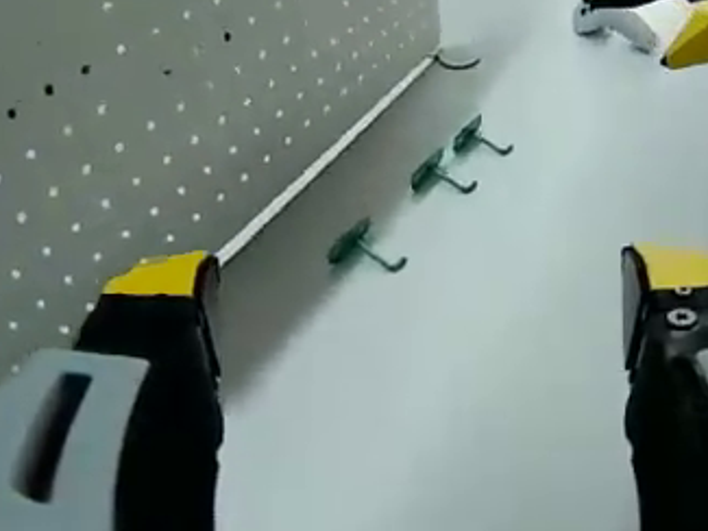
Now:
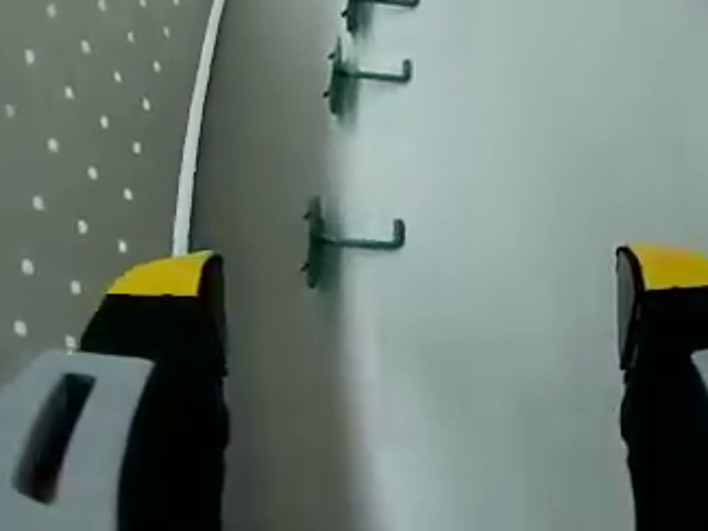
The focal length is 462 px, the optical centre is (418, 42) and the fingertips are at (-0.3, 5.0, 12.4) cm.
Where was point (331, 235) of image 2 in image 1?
[363, 243]
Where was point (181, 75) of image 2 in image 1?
[321, 138]
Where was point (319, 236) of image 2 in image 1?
[356, 240]
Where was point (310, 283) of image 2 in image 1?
[331, 261]
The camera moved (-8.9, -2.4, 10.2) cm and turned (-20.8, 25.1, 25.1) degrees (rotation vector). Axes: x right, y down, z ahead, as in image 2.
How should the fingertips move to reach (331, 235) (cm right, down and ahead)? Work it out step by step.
Match in image 1: (363, 243)
Lens distortion: too large to triangulate
Depth ≈ 20.5 cm
Right of the camera ≈ -4.2 cm
Down from the camera ≈ 9.3 cm
From the fingertips = (right, down, depth) − fingertips = (-4.2, 9.3, 20.5) − (-0.3, 5.0, 12.4) = (-3.9, 4.3, 8.1) cm
Between the fingers? no
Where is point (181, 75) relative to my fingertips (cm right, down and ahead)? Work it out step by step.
Match in image 1: (321, 138)
Lens distortion: too large to triangulate
Depth ≈ 25.5 cm
Right of the camera ≈ -14.4 cm
Down from the camera ≈ 2.0 cm
From the fingertips = (right, down, depth) − fingertips = (-14.4, 2.0, 25.5) − (-0.3, 5.0, 12.4) = (-14.1, -3.0, 13.1) cm
Between the fingers? no
